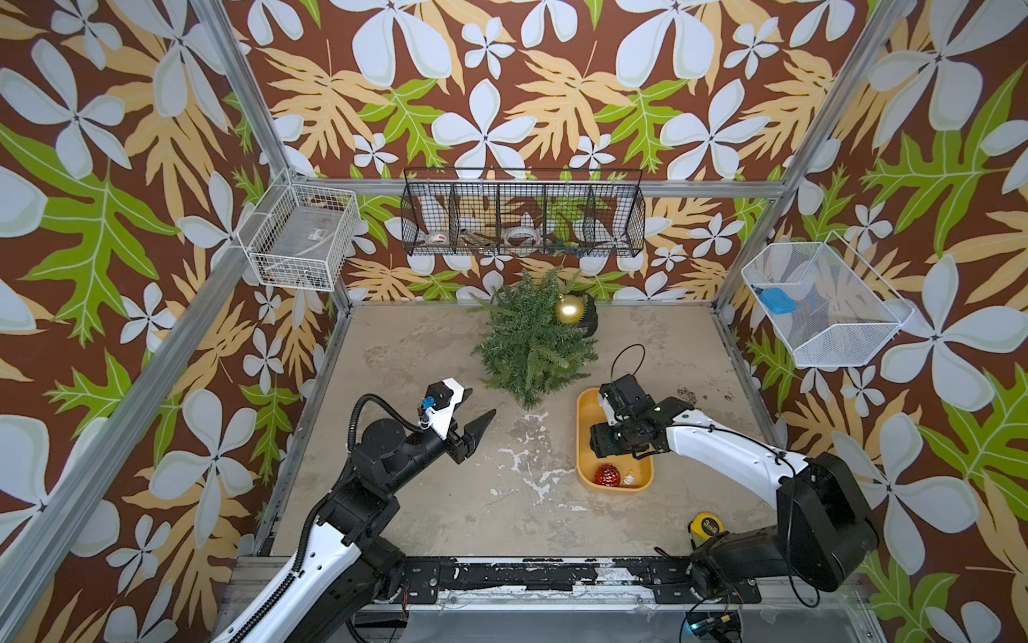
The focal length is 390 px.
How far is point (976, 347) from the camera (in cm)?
55.8
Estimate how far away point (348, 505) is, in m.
0.532
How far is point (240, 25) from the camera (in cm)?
72.2
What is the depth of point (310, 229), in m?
0.884
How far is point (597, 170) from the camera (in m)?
0.936
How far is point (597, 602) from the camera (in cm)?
74.6
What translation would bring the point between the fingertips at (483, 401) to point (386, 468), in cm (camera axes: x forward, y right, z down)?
-15.5, -12.0, 6.8
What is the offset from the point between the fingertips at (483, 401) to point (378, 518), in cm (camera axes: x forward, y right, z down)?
-15.3, -13.1, 13.6
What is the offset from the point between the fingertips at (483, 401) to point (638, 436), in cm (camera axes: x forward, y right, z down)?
-2.9, 26.1, 5.6
